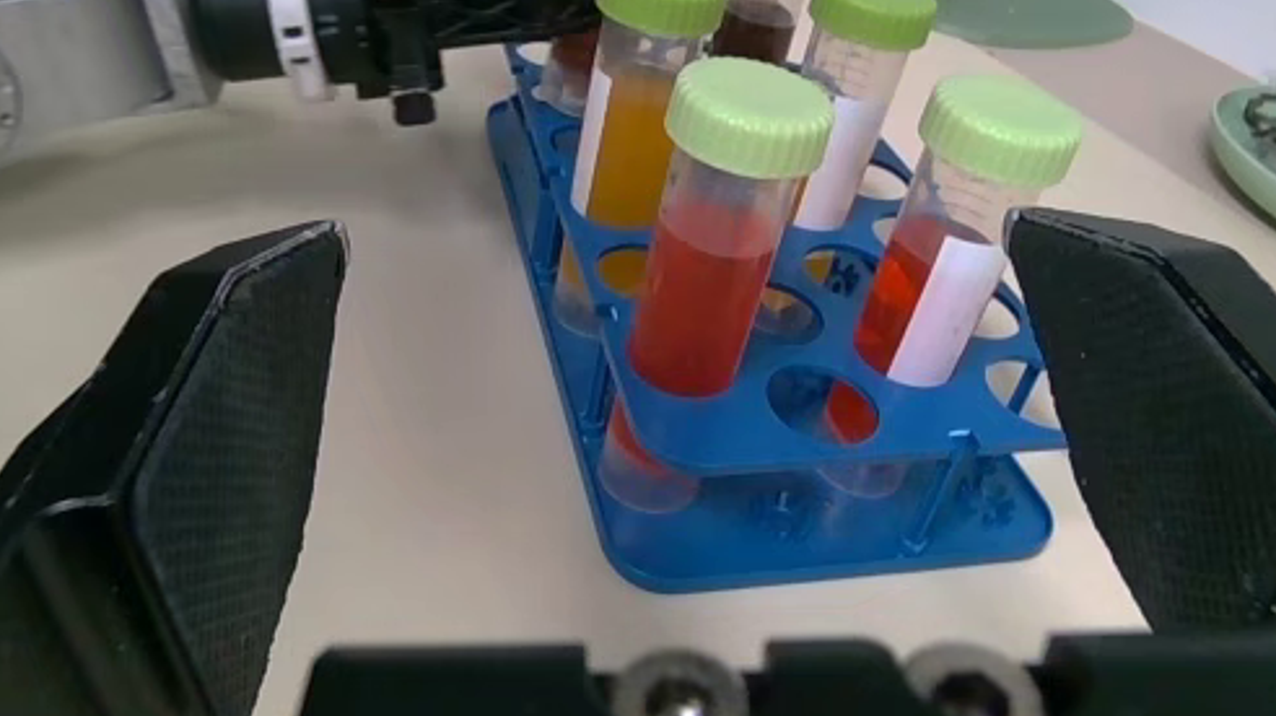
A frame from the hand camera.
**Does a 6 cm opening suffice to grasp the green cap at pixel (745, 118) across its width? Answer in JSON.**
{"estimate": true}

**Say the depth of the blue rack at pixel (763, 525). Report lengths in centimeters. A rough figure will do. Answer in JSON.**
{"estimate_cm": 26}

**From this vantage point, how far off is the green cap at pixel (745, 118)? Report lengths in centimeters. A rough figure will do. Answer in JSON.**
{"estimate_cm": 20}

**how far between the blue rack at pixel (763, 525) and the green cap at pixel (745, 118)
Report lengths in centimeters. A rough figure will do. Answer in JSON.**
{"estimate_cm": 11}

